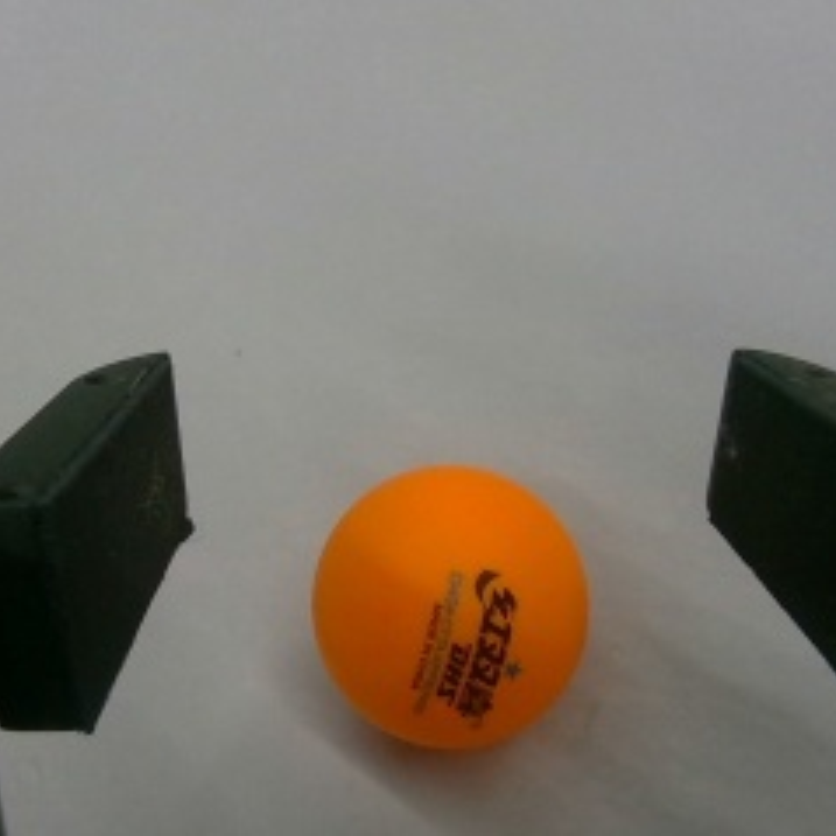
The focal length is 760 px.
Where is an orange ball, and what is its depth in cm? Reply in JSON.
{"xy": [449, 585], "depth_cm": 9.4}
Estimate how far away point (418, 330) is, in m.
0.161
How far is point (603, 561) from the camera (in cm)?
13.0
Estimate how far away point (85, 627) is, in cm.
7.5
